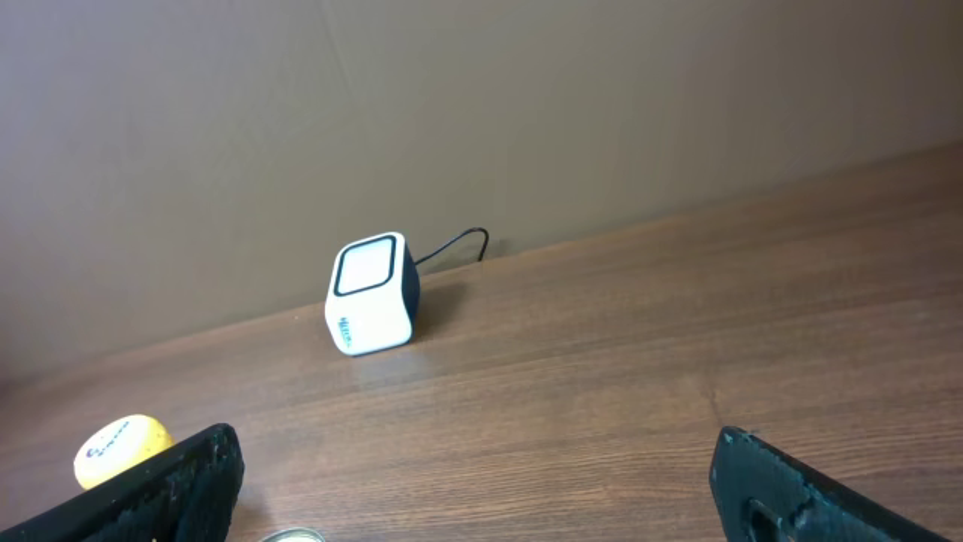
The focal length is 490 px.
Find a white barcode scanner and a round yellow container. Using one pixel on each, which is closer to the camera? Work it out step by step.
White barcode scanner: pixel (376, 286), depth ≈ 51.2 cm
Round yellow container: pixel (131, 438), depth ≈ 33.7 cm
Depths: 33.7 < 51.2
Closer: round yellow container
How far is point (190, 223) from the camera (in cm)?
68.0
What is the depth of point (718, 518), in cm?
25.4
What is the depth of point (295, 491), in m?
0.372
